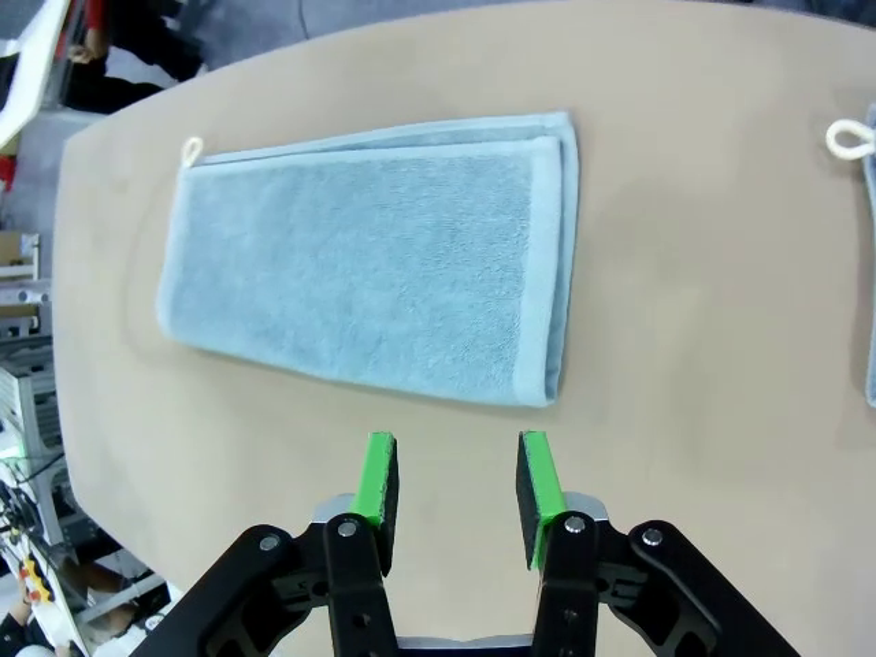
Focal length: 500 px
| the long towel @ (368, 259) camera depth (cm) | 33.4 |
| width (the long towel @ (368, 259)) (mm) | 179 |
